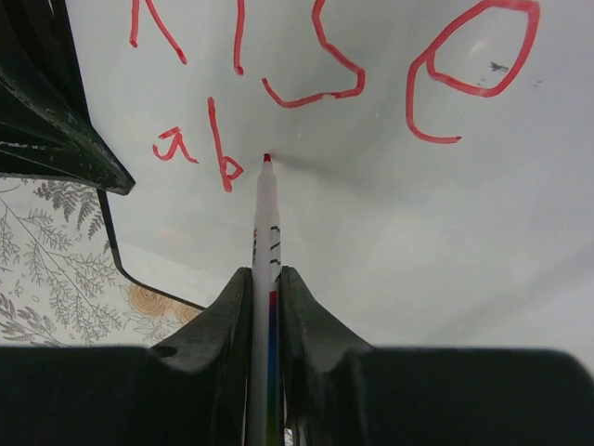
The camera's distance to the point at (15, 381) comes out to 0.031 m.
The distance of the point at (235, 228) from the point at (264, 88) is about 0.095 m.
The range from the camera to the point at (548, 188) is 0.155 m.
Between the point at (560, 147) and the point at (241, 190), the object deeper in the scene is the point at (241, 190).
